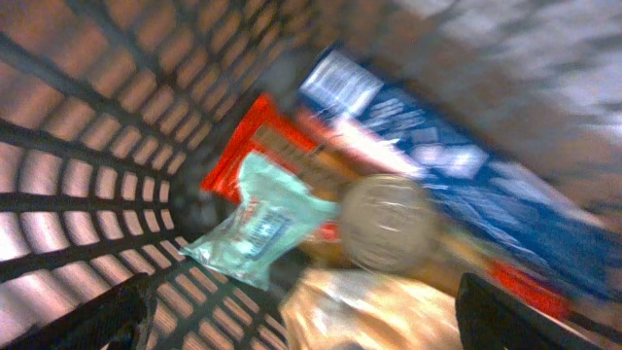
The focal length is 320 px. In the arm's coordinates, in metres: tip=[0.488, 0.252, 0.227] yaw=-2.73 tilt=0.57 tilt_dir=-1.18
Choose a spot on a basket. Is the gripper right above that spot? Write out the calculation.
Basket: at (134, 77)
Spot straight below the gripper: (306, 244)
Error right in the image ≈ -0.105 m
Error up in the image ≈ 0.105 m
Image right, in the arm's axes = (cos(yaw), sin(yaw)) = (cos(-2.73), sin(-2.73)) = (-0.916, -0.400)
Image up, in the arm's axes = (-sin(yaw), cos(yaw)) = (0.400, -0.916)
Move = error right × image right + error up × image up = -0.105 × (-0.916, -0.400) + 0.105 × (0.400, -0.916) = (0.138, -0.054) m
Goal = tip + move = (0.488, 0.252) + (0.138, -0.054) = (0.626, 0.198) m
Distance to move = √(0.138² + (-0.054)²) = 0.148 m
Lined up (within 0.02 m)? 0.148 ≥ 0.02, so no
